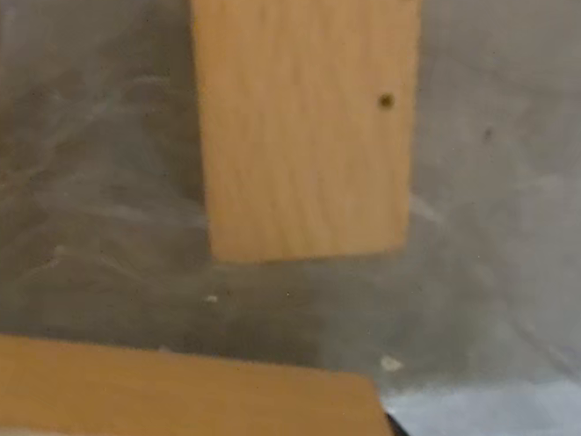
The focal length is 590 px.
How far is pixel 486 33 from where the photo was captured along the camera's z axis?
3.43 inches

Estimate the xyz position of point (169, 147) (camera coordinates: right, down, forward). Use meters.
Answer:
(-0.017, -0.009, 0.086)

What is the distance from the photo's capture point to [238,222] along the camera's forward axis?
78 millimetres

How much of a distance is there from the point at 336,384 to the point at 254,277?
18 millimetres

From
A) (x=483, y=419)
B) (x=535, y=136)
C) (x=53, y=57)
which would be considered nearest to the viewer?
(x=53, y=57)

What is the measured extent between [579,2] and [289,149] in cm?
4.2

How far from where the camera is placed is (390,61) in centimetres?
7.1

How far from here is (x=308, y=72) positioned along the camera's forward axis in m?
0.07

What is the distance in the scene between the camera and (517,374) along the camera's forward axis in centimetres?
11.9

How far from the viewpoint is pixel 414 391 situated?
0.12 m

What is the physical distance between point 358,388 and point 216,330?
0.074ft

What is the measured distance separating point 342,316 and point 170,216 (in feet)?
0.11

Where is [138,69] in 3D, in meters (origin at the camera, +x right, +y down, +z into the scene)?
(-0.021, -0.019, 0.079)

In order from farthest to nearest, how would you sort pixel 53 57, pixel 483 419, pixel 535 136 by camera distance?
pixel 483 419, pixel 535 136, pixel 53 57

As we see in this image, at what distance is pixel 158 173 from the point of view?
0.09 m

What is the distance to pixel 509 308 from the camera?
111 mm

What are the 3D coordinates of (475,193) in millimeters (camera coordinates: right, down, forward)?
(25, -4, 99)

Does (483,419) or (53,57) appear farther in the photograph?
(483,419)

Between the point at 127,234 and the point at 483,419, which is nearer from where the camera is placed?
the point at 127,234

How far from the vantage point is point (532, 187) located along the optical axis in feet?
0.33

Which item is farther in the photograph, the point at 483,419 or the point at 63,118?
the point at 483,419

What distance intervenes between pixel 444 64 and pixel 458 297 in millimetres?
37
